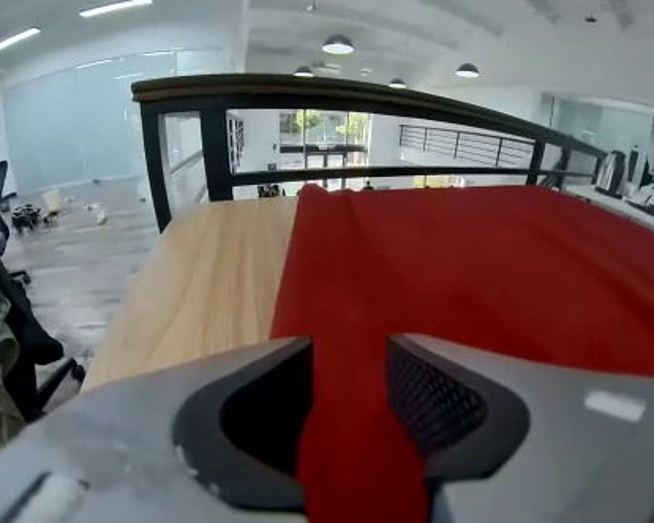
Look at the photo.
black metal railing pixel = (304, 89)
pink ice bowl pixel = Not found
